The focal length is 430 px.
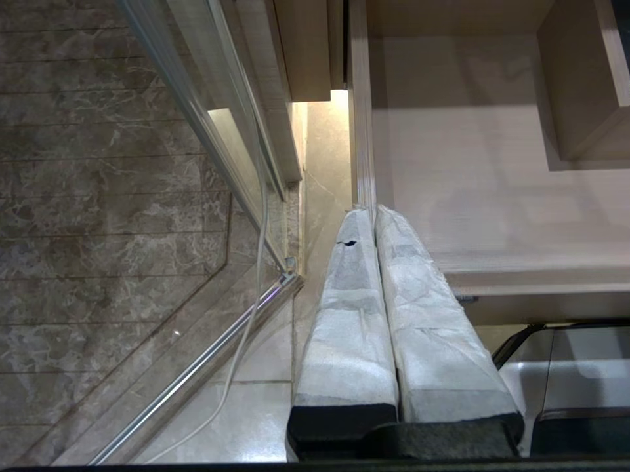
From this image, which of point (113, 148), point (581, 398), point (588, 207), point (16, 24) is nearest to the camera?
point (581, 398)

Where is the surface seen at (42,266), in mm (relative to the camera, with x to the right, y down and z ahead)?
(-479, 54, 763)

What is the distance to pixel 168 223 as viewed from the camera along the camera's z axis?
787mm

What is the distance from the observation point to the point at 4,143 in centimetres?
86.0

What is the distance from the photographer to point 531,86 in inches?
22.19

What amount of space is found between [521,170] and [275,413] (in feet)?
1.684

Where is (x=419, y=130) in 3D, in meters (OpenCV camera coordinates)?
(0.133, -0.136, 0.551)

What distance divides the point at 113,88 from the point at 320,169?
0.457m

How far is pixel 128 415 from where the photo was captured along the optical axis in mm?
668

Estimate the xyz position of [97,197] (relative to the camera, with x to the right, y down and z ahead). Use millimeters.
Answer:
(-407, -71, 809)

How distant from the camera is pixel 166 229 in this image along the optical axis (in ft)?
2.569

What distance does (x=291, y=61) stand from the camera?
55.9 cm

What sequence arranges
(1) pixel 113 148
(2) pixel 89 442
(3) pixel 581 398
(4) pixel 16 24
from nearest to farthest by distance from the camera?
1. (3) pixel 581 398
2. (2) pixel 89 442
3. (1) pixel 113 148
4. (4) pixel 16 24

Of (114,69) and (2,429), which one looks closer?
(2,429)

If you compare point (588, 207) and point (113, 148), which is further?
point (113, 148)

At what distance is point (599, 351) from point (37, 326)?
0.831 metres

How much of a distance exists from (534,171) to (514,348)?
0.222m

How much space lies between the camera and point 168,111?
870 mm

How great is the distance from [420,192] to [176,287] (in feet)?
1.478

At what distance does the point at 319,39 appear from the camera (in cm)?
52.2

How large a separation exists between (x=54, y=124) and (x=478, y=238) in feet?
2.731

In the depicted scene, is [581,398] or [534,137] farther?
[534,137]

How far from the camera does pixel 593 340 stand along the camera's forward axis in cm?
47.2
